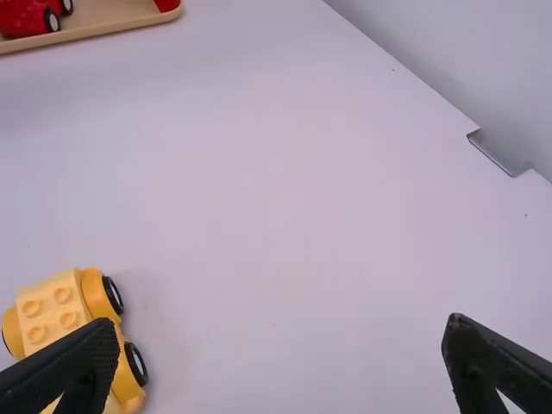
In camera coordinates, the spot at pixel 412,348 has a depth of twenty-three centimetres.
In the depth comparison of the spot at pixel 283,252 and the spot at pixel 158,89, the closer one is the spot at pixel 283,252.
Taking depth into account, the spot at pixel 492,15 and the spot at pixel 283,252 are thirty-three centimetres apart.
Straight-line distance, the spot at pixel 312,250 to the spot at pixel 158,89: twenty-four centimetres.
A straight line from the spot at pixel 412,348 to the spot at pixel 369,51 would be thirty-seven centimetres long.
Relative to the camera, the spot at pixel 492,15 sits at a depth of thirty-four centimetres.
